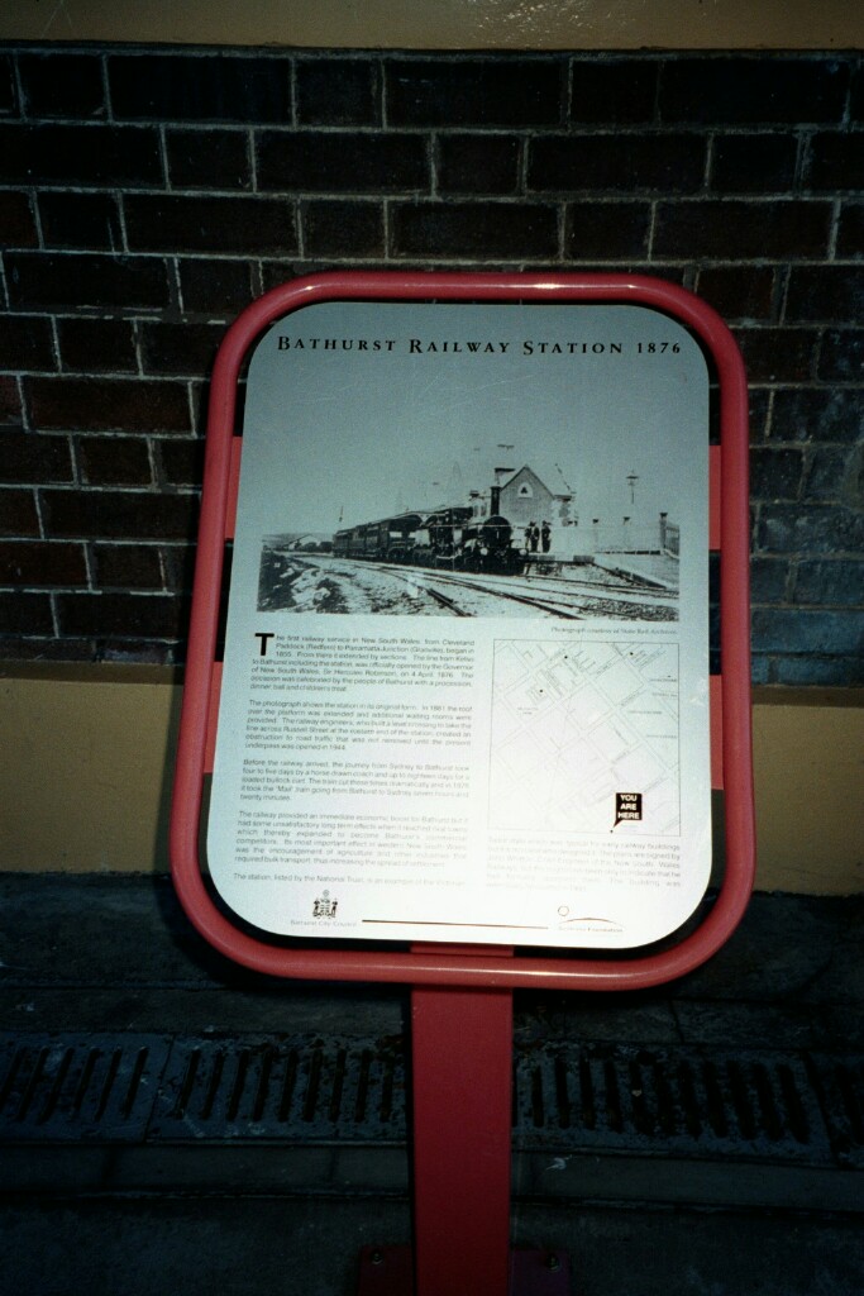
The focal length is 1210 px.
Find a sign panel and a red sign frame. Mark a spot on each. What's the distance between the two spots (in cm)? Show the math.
Sign panel: at (467, 628), depth ≈ 114.5 cm
Red sign frame: at (724, 686), depth ≈ 113.2 cm
Gap across the image ≈ 24.7 cm
Depth gap = 114.5 - 113.2 = 1.3 cm
Straight-line distance = sqrt(gap across the image^2 + depth gap^2) = sqrt(24.7^2 + 1.3^2) = 24.7 cm
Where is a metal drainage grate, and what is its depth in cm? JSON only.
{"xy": [669, 1101], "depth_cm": 160.9}
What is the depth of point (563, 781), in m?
1.126
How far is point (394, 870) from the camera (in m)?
1.114
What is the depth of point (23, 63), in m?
1.626
